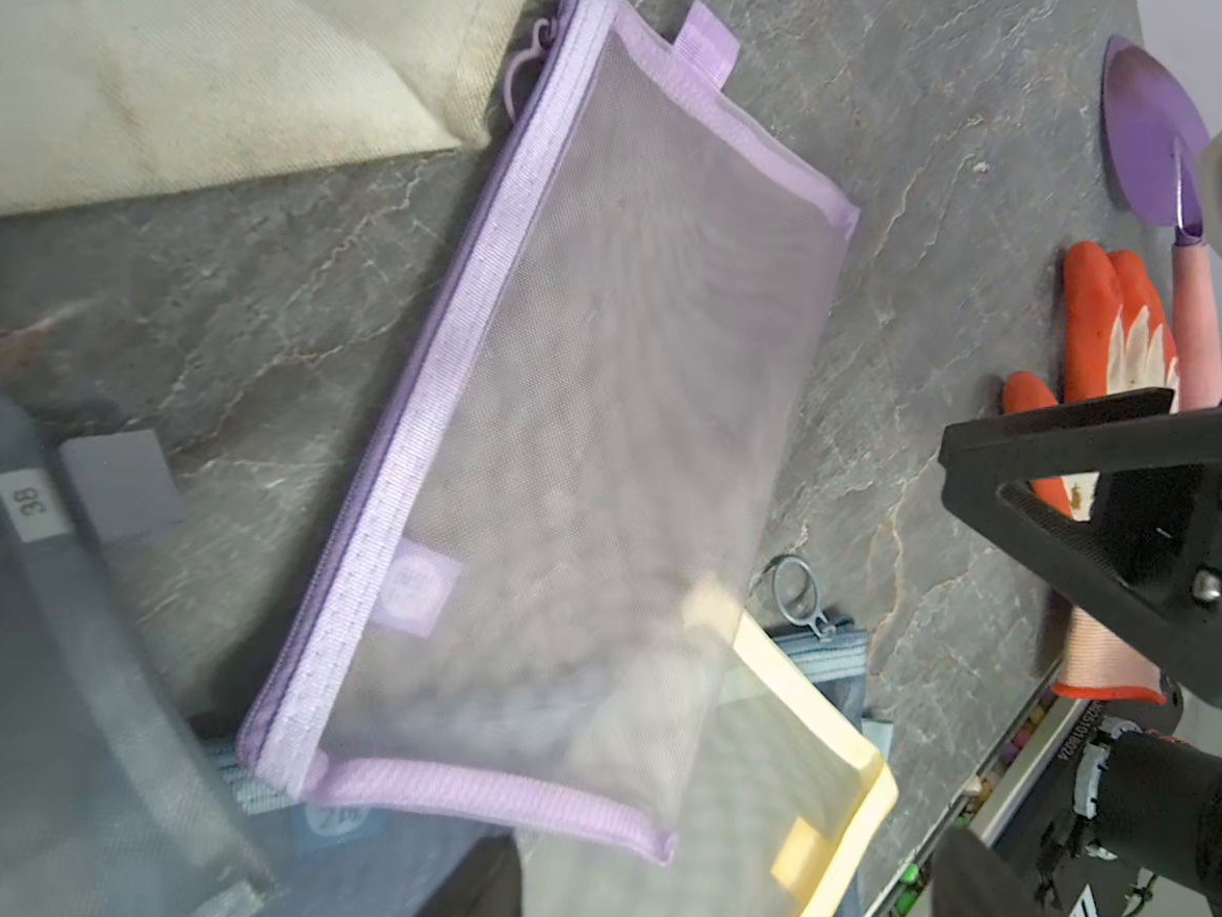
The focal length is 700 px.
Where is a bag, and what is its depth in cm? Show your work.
Location: (498, 674)
Edge pixels: (450, 814), (673, 44)
Size in the image = sqrt((673 - 450)^2 + (814 - 44)^2) = 802 px
Real size ≈ 21.6 cm
Distance from the camera = focal length * real size / size in the image = 700 * 21.6 / 802 = 18.9 cm
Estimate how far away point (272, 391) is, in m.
0.167
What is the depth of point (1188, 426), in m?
0.142
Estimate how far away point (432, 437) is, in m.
0.179
